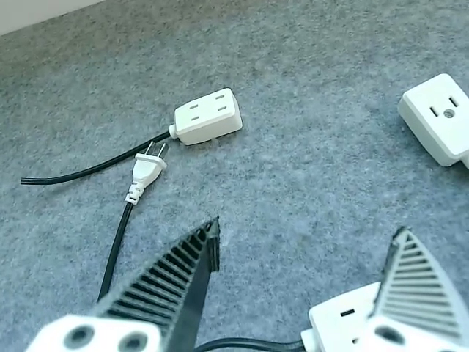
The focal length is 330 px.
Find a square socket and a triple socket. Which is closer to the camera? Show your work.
Square socket: at (439, 118), depth ≈ 18.8 cm
Triple socket: at (209, 118), depth ≈ 23.6 cm
Comparison: 18.8 < 23.6
Answer: square socket
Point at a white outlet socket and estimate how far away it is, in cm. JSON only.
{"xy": [344, 323], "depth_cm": 15.5}
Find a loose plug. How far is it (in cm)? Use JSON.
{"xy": [147, 167], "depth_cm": 24.2}
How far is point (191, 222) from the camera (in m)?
0.221
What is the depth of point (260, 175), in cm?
22.4
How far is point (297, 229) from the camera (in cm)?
20.0
